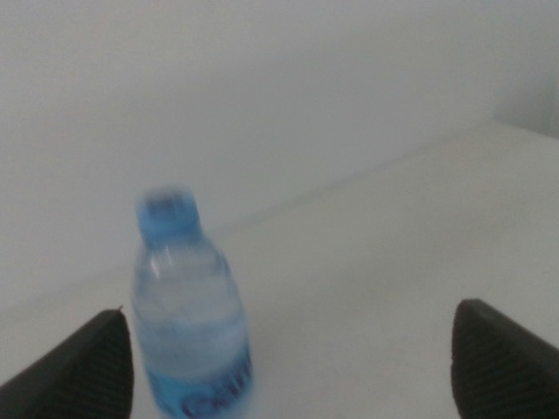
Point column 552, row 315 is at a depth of 41 cm.
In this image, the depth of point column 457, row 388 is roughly 12 cm.
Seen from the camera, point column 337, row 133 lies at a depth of 59 cm.
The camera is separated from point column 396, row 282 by 46 cm.
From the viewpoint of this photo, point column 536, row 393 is 8 cm away.
